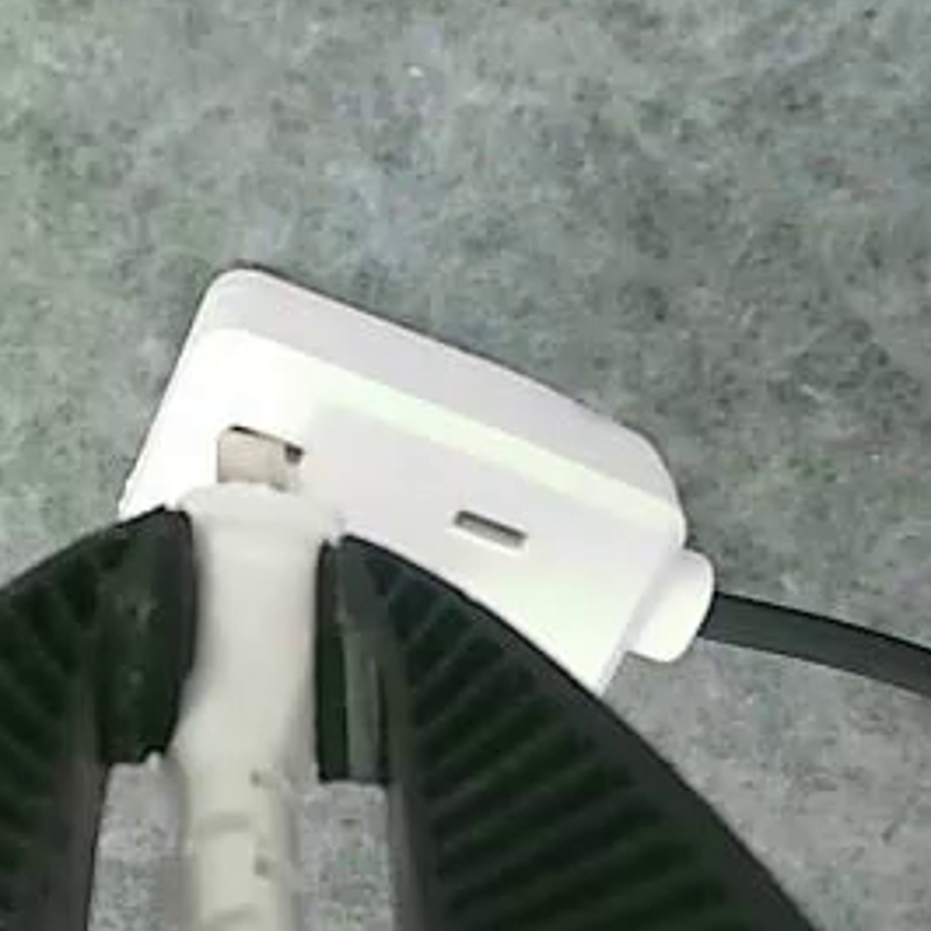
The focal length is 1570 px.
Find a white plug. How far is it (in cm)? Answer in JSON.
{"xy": [446, 456], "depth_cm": 14.1}
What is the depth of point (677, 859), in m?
0.092
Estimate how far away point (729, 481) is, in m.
0.158
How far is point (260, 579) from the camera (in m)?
0.127
